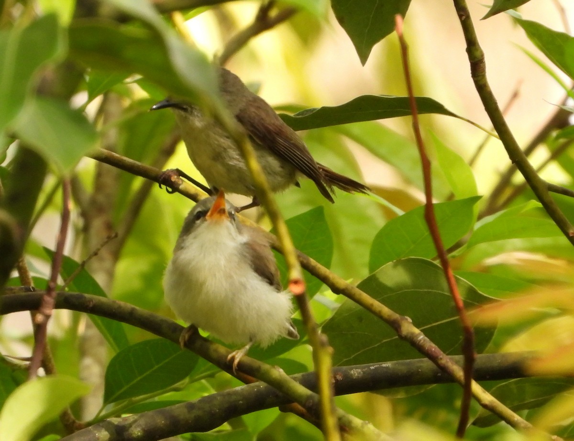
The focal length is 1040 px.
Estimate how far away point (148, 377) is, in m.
0.543
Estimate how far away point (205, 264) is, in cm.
65.1
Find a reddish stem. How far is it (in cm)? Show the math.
Position in the image: (438, 241)
Edge pixels: (398, 14), (464, 433)
Size in the image = √((464 − 398)² + (433 − 14)²) = 424 px
Actual size ≈ 16.9 cm
Depth = focal length × actual size ÷ size in the image = 1040 × 16.9 ÷ 424 = 41.5 cm
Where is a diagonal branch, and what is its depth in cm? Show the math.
Position in the image: (345, 291)
Edge pixels: (101, 149), (528, 424)
Size in the image = √((528 − 101)² + (424 − 149)²) = 508 px
Actual size ≈ 24.1 cm
Depth = focal length × actual size ÷ size in the image = 1040 × 24.1 ÷ 508 = 49.3 cm
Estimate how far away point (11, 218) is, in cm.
35.8
